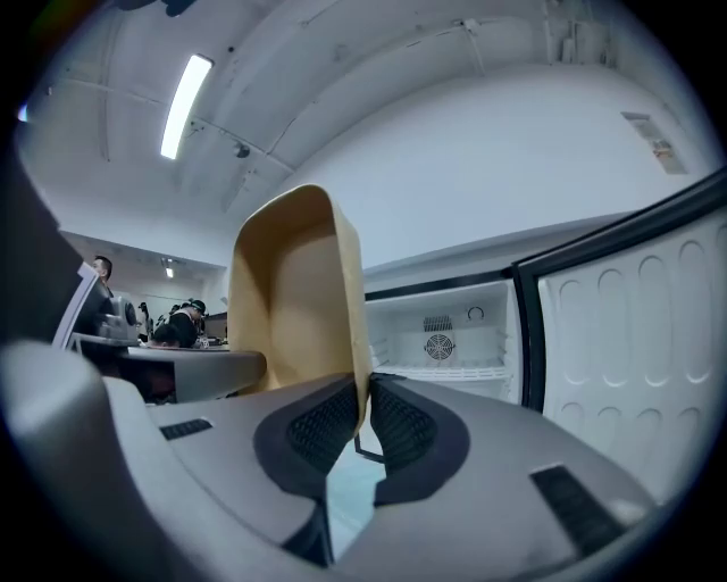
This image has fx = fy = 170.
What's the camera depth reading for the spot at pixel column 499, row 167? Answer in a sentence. The depth is 66.1 centimeters.
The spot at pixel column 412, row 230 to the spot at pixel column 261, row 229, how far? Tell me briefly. Roughly 90.1 centimeters.
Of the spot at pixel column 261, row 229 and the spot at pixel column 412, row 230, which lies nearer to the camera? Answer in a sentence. The nearer one is the spot at pixel column 261, row 229.
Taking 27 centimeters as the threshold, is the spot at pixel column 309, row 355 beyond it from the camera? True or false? false
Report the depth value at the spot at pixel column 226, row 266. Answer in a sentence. It's 255.8 centimeters away.
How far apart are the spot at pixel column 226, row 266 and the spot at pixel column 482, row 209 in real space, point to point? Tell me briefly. Around 355.2 centimeters, point to point.
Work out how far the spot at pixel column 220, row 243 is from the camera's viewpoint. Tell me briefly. Depth: 250.4 centimeters.
